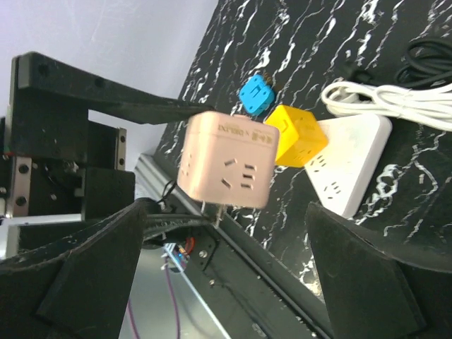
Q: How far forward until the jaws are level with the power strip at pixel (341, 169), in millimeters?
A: approximately 143 millimeters
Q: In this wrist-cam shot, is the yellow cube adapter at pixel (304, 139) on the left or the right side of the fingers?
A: right
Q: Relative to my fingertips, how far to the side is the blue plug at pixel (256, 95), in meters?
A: 0.053 meters right
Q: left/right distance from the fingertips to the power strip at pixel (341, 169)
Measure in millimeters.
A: 143 millimeters right
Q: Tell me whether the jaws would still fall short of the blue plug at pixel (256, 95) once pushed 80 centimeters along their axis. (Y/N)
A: N
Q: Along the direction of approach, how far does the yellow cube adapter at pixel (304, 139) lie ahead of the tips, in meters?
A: approximately 0.167 meters
